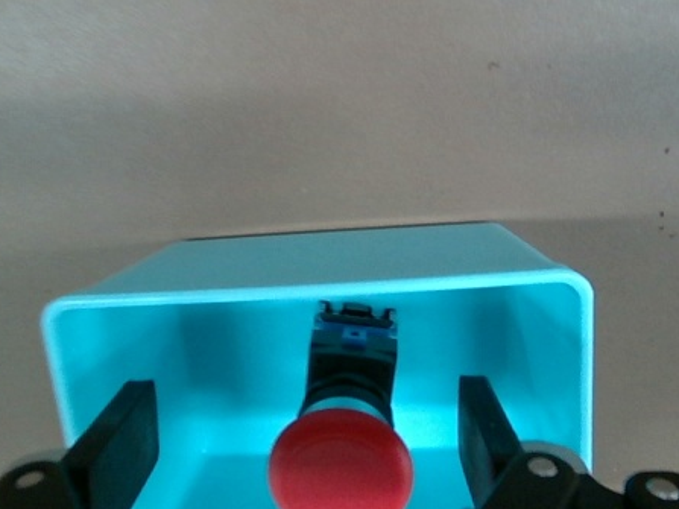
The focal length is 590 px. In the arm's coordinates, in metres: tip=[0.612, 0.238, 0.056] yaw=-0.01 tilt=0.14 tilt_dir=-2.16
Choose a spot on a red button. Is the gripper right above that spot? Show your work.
Red button: pixel (339, 468)
Where the gripper would land: (309, 397)
Gap right in the picture ≈ 0.010 m
Gap up in the picture ≈ -0.010 m
Picture right, in the arm's axes = (cos(yaw), sin(yaw)) = (cos(-0.01), sin(-0.01)) = (1.000, -0.010)
Picture up, in the arm's axes = (-sin(yaw), cos(yaw)) = (0.010, 1.000)
Move = gap right × picture right + gap up × picture up = 0.010 × (1.000, -0.010) + (-0.010) × (0.010, 1.000) = (0.010, -0.010) m
Goal = tip + move = (0.612, 0.238) + (0.010, -0.010) = (0.622, 0.228) m
Distance to move = √(0.010² + (-0.010)²) = 0.014 m
Lined up (within 0.02 m)? 0.014 < 0.02, so yes
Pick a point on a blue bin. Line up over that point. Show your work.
Blue bin: pixel (208, 319)
Where the gripper would land: (309, 397)
Gap right in the picture ≈ -0.049 m
Gap up in the picture ≈ -0.007 m (as if seen from straight overhead; perspective puts the point's pixel above the landing spot)
Picture right, in the arm's axes = (cos(yaw), sin(yaw)) = (cos(-0.01), sin(-0.01)) = (1.000, -0.010)
Picture up, in the arm's axes = (-sin(yaw), cos(yaw)) = (0.010, 1.000)
Move = gap right × picture right + gap up × picture up = -0.049 × (1.000, -0.010) + (-0.007) × (0.010, 1.000) = (-0.049, -0.007) m
Goal = tip + move = (0.612, 0.238) + (-0.049, -0.007) = (0.563, 0.231) m
Distance to move = √((-0.049)² + (-0.007)²) = 0.049 m
Lined up before moving (within 0.02 m)? 0.049 ≥ 0.02, so no
